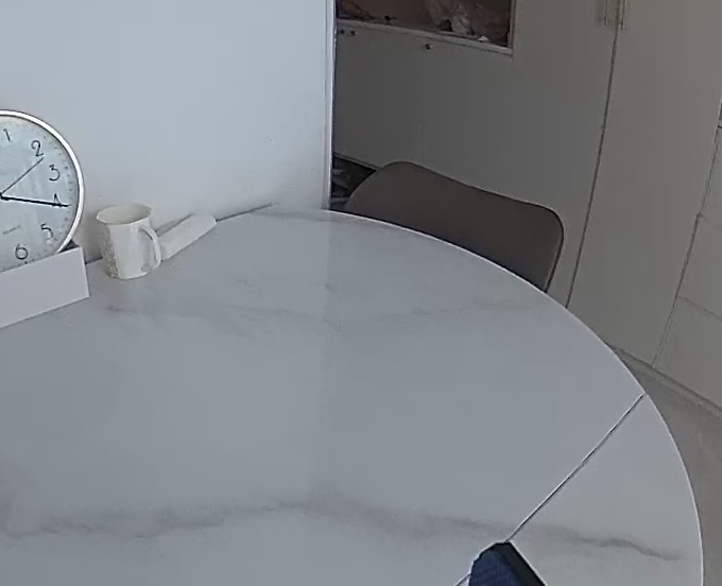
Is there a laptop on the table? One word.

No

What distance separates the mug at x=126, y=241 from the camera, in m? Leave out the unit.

0.94

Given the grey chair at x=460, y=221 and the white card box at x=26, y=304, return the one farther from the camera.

grey chair

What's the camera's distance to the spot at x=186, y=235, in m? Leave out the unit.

1.09

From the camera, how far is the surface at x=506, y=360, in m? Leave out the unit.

0.87

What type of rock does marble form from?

Limestone

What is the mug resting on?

The mug is on the white marble-patterned table.

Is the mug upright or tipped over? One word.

Upright

